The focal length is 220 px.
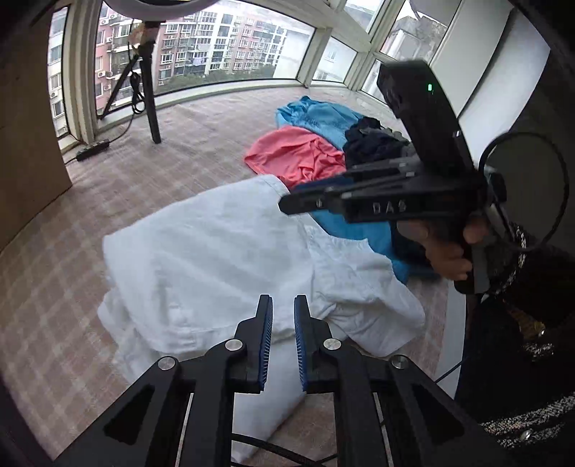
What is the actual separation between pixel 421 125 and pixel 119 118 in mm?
502

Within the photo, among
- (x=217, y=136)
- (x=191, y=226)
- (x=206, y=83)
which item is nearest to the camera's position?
(x=191, y=226)

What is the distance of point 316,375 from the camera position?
0.214 feet

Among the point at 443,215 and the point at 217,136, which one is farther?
the point at 217,136

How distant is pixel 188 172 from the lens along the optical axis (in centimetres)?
27.4

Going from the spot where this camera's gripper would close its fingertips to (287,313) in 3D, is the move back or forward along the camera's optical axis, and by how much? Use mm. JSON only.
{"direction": "forward", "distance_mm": 47}

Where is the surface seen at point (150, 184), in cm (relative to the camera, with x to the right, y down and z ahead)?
(-17.2, -7.6, 24.4)

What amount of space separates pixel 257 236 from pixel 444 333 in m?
0.29

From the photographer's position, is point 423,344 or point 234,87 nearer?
point 423,344

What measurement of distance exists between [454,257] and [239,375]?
0.18 m

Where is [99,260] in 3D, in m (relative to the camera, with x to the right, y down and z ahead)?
(-0.186, 0.018, 0.167)

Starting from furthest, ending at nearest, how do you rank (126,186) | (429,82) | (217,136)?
1. (217,136)
2. (126,186)
3. (429,82)

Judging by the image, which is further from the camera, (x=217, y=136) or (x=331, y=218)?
(x=217, y=136)

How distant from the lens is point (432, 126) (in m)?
0.11

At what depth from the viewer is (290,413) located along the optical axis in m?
0.14

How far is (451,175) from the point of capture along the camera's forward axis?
4.39 inches

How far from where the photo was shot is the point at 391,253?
0.28 metres

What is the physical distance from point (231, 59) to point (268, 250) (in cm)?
63.6

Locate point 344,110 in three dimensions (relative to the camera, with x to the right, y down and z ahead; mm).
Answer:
(164, -356, 507)

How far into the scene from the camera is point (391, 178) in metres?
0.13

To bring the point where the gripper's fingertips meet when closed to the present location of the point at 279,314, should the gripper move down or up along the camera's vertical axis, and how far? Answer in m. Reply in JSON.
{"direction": "down", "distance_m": 0.024}

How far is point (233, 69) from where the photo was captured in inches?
20.53

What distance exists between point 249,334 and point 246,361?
0.048 feet

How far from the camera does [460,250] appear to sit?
14.3 cm

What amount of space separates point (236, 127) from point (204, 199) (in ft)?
0.82

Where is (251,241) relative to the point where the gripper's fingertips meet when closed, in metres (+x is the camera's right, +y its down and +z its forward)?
(-0.030, -0.035, 0.078)

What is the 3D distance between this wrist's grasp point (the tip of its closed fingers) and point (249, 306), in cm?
5.3
